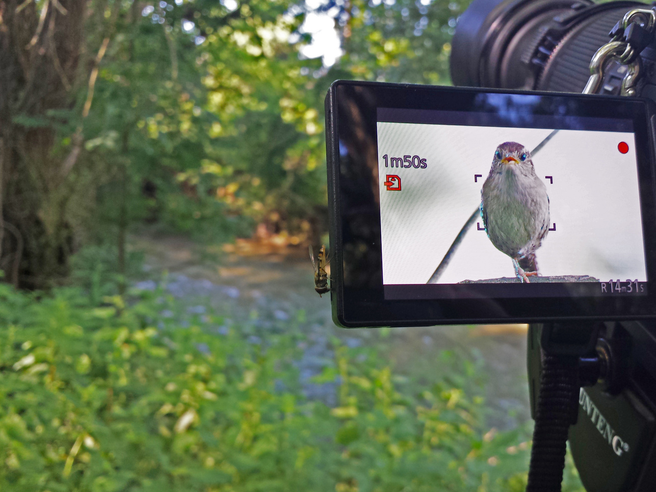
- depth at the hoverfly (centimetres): 18
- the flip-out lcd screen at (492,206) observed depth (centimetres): 19
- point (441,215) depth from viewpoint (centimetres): 19
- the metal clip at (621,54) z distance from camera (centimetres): 20
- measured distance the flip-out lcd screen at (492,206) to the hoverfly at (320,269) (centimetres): 4
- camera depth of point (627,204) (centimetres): 19
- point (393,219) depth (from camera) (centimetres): 18
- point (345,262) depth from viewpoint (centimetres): 18
